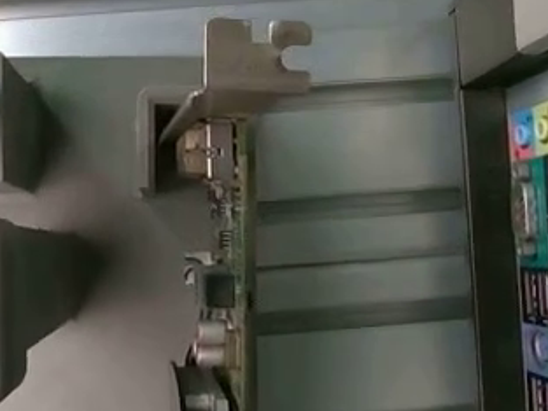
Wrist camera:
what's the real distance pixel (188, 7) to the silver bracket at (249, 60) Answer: 13.7 cm
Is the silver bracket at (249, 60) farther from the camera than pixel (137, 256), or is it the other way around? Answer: pixel (137, 256)
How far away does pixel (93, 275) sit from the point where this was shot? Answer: 23.4 cm
